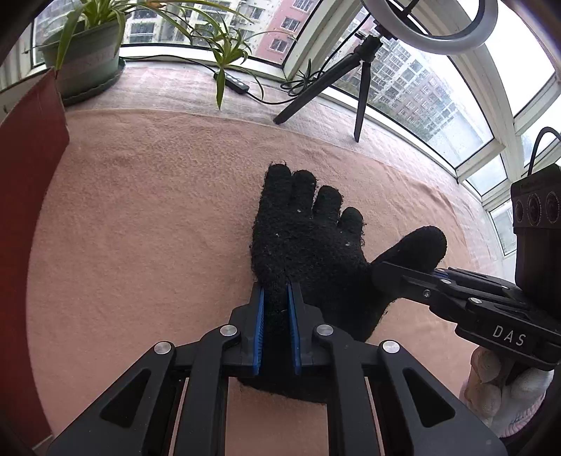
Given 110 millimetres, is the tripod nearer the camera than that? (Y/N)
N
table visible? (Y/N)
Y
